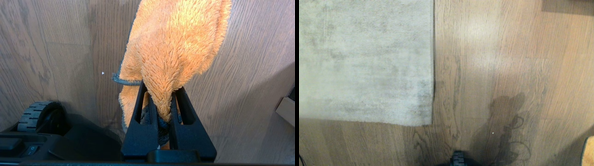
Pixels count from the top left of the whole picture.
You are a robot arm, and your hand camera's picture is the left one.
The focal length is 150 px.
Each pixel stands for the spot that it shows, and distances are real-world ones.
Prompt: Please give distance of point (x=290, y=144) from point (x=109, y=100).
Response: 71.8cm

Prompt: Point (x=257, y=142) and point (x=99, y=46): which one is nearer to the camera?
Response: Point (x=99, y=46)

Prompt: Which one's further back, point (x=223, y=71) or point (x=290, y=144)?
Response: Point (x=290, y=144)

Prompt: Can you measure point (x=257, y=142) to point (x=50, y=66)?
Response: 78.8cm

